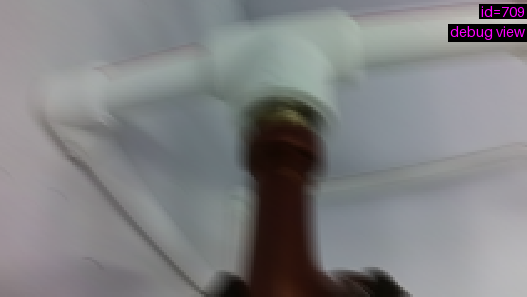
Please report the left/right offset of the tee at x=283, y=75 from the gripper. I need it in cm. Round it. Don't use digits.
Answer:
Left by one centimetre
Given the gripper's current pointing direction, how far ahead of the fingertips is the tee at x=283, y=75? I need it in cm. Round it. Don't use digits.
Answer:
Five centimetres
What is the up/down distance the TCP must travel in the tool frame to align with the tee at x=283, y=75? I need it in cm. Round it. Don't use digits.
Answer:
Up by four centimetres
